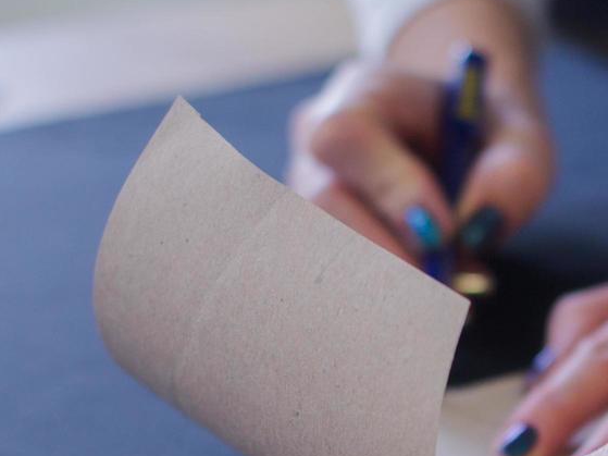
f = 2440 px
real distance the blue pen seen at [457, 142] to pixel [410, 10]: 15.5 cm.
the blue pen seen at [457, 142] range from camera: 100.3 cm.
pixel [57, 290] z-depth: 91.4 cm.
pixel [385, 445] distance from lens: 60.4 cm.
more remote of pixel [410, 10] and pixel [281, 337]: Pixel [410, 10].
